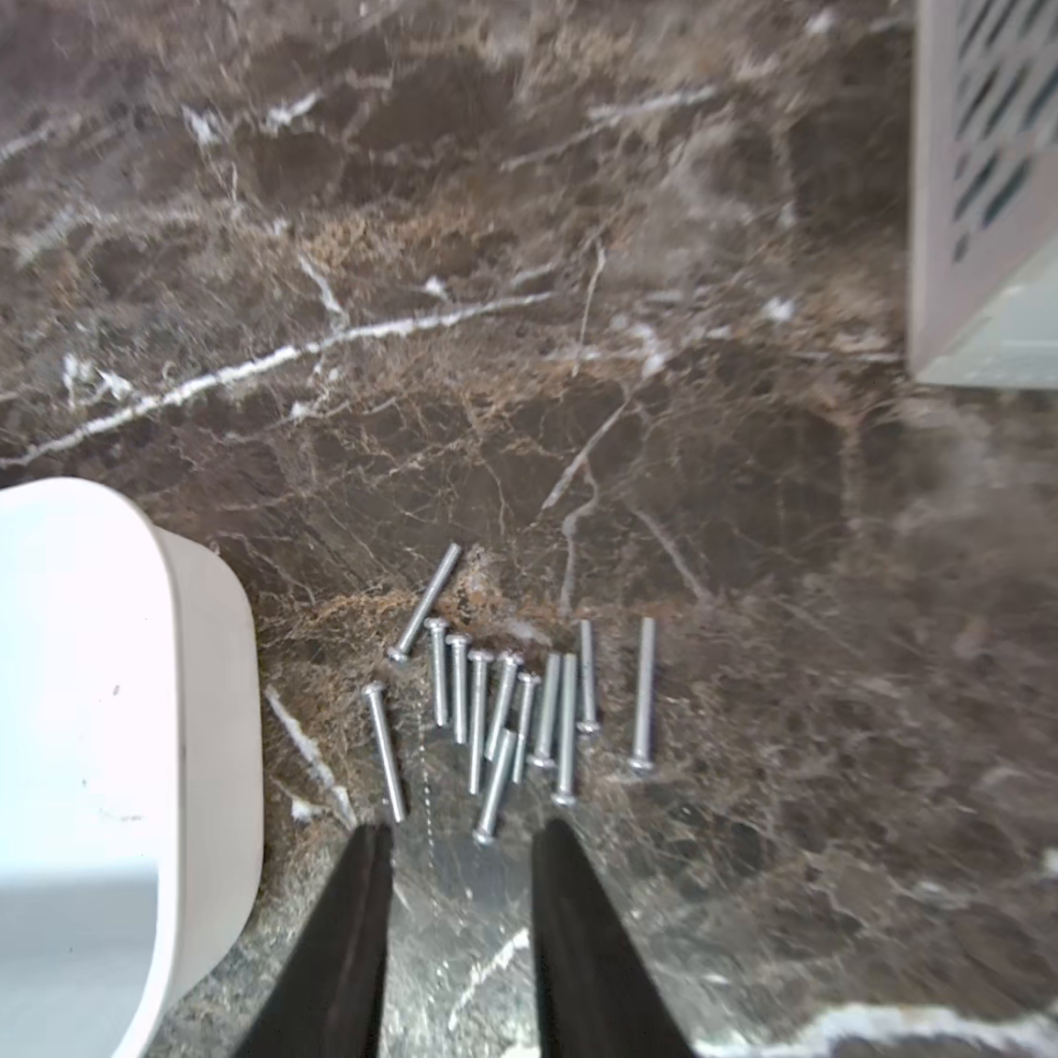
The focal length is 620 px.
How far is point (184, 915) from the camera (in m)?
0.162
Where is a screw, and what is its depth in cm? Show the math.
Position in the image: (405, 642)
Opposite edges: (393, 659), (454, 543)
Span in pixels = sqrt((454 - 393)^2 + (659 - 543)^2) = 131 px
Physical span: about 4.3 cm
Distance = focal length * physical span / span in pixels = 620 * 4.3 / 131 = 20.4 cm
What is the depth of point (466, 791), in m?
0.207
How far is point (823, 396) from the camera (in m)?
0.201
